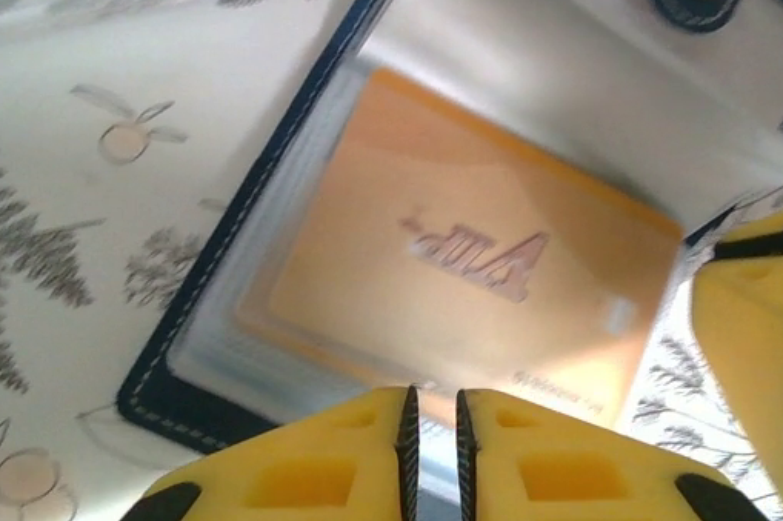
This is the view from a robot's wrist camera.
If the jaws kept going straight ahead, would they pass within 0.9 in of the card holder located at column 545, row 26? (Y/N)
N.
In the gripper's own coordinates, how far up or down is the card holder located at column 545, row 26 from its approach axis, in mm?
Up: 49 mm.
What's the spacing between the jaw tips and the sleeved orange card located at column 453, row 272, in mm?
37 mm.
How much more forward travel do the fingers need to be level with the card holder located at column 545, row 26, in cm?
6.1 cm.
